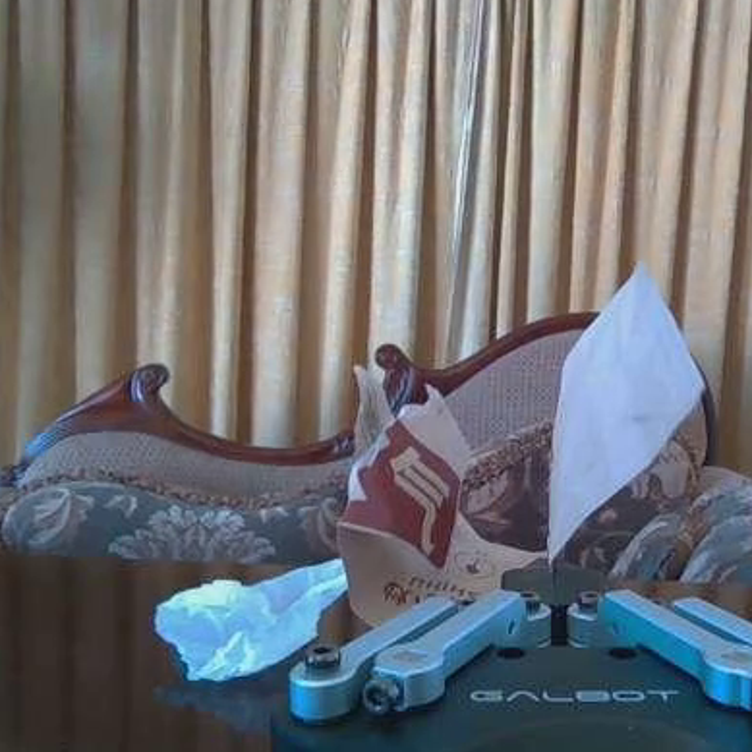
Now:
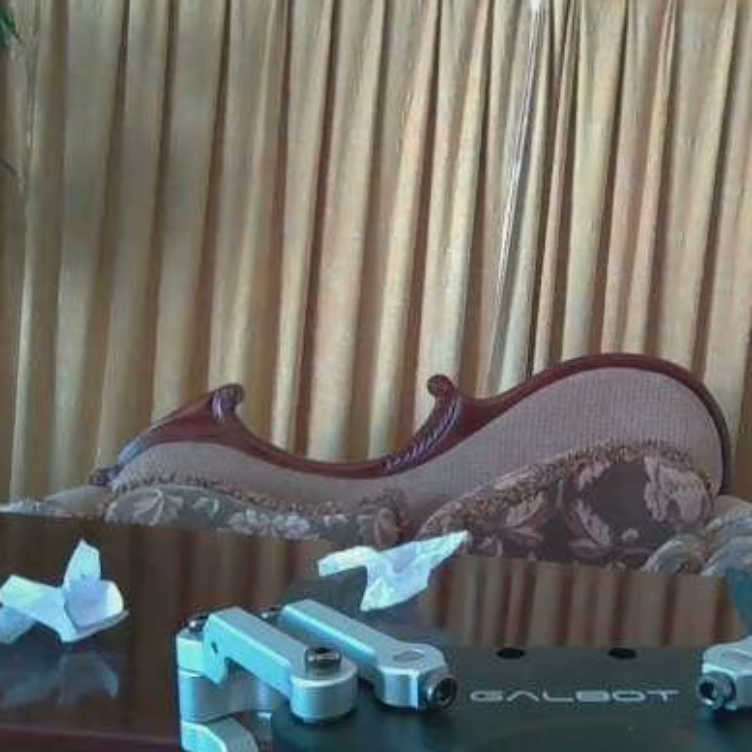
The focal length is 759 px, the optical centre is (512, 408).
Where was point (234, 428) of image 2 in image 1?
[159, 414]
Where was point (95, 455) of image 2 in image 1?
[15, 450]
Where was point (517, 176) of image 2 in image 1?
[469, 123]
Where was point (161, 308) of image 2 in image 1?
[78, 283]
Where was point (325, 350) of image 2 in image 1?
[265, 323]
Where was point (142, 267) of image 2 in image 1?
[53, 238]
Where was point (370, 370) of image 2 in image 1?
[316, 343]
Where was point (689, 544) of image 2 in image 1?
[675, 524]
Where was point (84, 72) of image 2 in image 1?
out of view
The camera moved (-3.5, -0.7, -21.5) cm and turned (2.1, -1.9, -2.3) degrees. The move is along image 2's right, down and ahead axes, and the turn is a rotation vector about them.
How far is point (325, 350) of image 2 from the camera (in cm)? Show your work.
In image 1: (265, 323)
Lens distortion: small
With the camera's turn undone = (265, 323) rotated by (-2.1, 1.9, 2.3) degrees = (296, 343)
Disparity in x = 296 - 325 = -29 px
Pixels from centre = 296 - 512 = -216 px
Depth = (focal length · move right - pixels from centre · move ahead) / disparity = (759 · (-3.5) - (-216) · (-21.5)) / (-29) = (-2656.5 - 4644) / (-29) = -7300.5 / (-29) = 251.7 cm
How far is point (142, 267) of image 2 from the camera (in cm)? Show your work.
In image 1: (53, 238)
Lens distortion: small
With the camera's turn undone = (53, 238) rotated by (-2.1, 1.9, 2.3) degrees = (96, 253)
Disparity in x = 96 - 142 = -46 px
Pixels from centre = 96 - 512 = -416 px
Depth = (focal length · move right - pixels from centre · move ahead) / disparity = (759 · (-3.5) - (-416) · (-21.5)) / (-46) = (-2656.5 - 8944) / (-46) = -11600.5 / (-46) = 252.2 cm
